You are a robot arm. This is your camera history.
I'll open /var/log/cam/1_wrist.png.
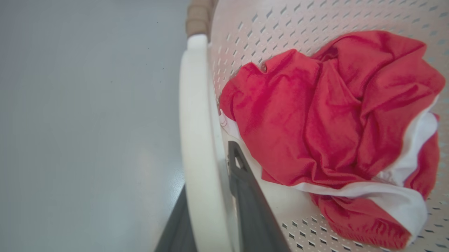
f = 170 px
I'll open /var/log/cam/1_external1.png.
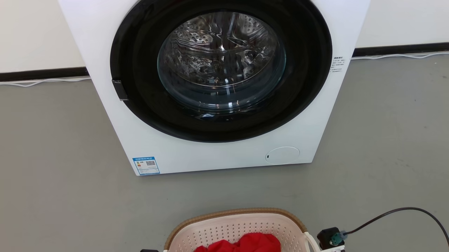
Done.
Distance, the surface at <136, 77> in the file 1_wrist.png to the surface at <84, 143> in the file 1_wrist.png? The distance is about 19.5 centimetres.
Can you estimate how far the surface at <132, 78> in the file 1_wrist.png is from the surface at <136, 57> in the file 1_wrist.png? Looks like 5.7 centimetres.
